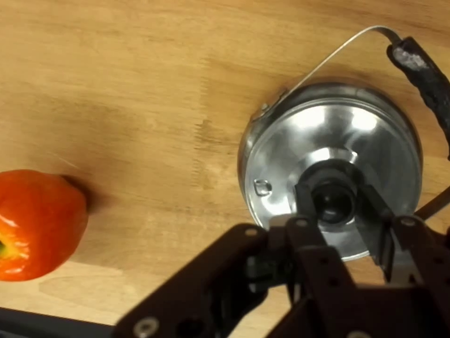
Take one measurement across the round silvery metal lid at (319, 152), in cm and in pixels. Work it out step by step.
Real span ~ 10.0 cm
Endpoints: (243, 160), (418, 143)
Span in pixels = sqrt((418 - 243)**2 + (160 - 143)**2) = 176 px
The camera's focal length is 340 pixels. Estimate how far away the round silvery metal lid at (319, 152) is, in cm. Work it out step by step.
Distance = focal length * real span / span in pixels = 340 * 10.0 / 176 = 19.3 cm
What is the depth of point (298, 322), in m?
0.083
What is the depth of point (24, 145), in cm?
27.8
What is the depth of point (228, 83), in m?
0.250
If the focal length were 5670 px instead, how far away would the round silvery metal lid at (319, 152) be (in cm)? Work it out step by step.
Distance = focal length * real span / span in pixels = 5670 * 10.0 / 176 = 322.2 cm
